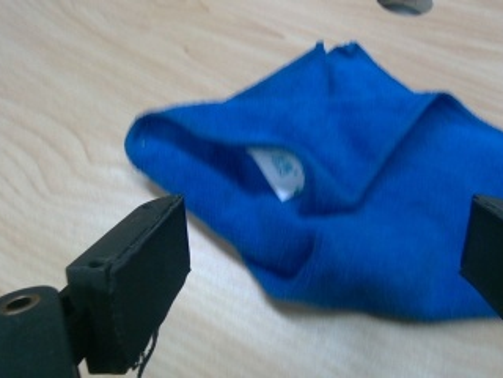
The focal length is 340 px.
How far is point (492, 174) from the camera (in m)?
0.190
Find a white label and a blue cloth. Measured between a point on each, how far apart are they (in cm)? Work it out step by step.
White label: at (279, 172), depth ≈ 16.8 cm
Blue cloth: at (373, 181), depth ≈ 17.9 cm
Difference across the image ≈ 4.9 cm
Depth difference = 17.9 - 16.8 = 1.1 cm
Straight-line distance = sqrt(difference across the image^2 + depth difference^2) = sqrt(4.9^2 + 1.1^2) = 5.0 cm
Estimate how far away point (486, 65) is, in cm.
25.4
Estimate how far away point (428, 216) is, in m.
0.175
